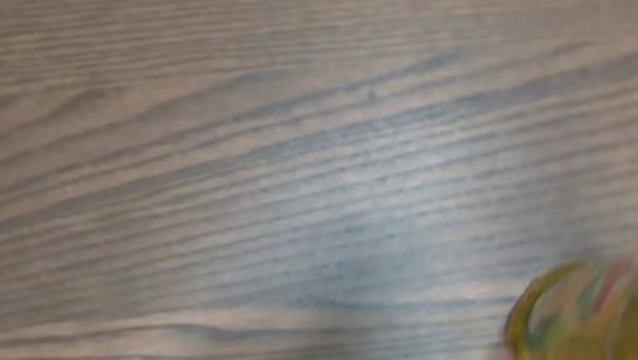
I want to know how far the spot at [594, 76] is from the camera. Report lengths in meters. Maybe 0.33 m.
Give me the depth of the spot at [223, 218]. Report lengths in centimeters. 31 cm, roughly.
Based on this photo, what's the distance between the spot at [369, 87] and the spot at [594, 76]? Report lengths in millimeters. Roughly 118 mm in a straight line.
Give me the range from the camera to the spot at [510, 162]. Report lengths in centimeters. About 32 cm from the camera.
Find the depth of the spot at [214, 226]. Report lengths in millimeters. 312 mm, roughly.
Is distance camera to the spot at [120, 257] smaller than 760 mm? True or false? true
